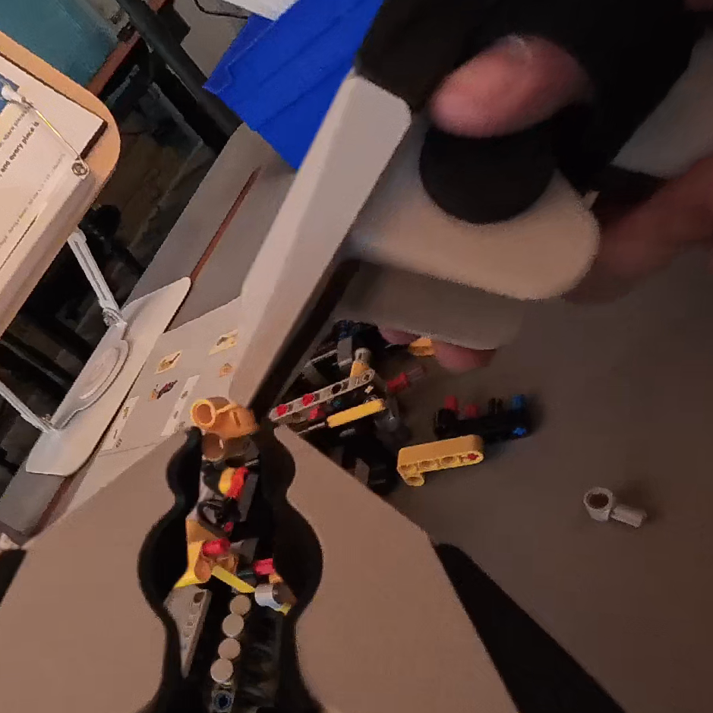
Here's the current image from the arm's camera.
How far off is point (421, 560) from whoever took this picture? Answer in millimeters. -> 91mm
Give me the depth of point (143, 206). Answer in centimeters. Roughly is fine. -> 406cm
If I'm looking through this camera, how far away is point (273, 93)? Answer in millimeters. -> 517mm
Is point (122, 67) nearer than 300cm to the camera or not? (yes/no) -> Yes
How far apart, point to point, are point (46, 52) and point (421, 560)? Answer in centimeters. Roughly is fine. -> 515cm
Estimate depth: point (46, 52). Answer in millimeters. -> 4307mm
